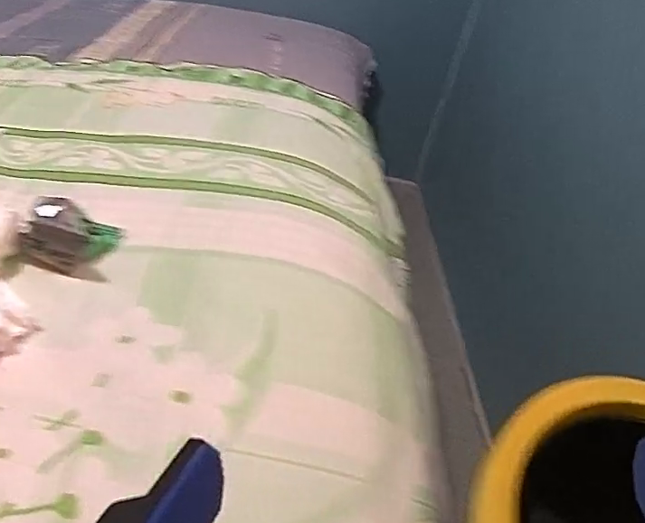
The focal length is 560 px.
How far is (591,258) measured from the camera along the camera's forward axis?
0.757 m

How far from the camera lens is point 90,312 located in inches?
14.45

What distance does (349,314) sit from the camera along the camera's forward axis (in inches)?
15.89

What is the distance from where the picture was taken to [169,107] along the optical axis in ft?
2.161

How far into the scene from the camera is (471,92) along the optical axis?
145.4 cm

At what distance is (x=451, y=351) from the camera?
1.192 metres

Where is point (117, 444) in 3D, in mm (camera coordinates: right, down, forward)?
(-115, 96, 276)

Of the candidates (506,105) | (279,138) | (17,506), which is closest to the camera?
(17,506)

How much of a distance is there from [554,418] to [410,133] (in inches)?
62.33

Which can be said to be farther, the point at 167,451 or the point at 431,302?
the point at 431,302

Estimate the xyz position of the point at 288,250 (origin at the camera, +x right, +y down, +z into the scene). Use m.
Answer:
(-0.028, -0.009, 0.444)

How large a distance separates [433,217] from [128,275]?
130.5 centimetres

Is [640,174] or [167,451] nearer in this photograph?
[167,451]

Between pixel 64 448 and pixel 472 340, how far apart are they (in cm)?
101.4

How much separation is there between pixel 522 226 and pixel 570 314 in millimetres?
271

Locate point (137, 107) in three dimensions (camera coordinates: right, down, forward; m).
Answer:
(-0.237, -0.192, 0.653)

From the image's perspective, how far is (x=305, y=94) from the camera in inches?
34.94

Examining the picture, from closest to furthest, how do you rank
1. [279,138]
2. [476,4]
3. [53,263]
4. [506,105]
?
[53,263], [279,138], [506,105], [476,4]

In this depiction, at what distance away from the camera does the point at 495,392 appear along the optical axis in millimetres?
1005

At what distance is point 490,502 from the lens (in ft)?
0.840

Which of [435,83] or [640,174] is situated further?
[435,83]

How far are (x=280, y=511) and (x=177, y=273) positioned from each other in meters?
0.205

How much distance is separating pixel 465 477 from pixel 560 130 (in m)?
0.651
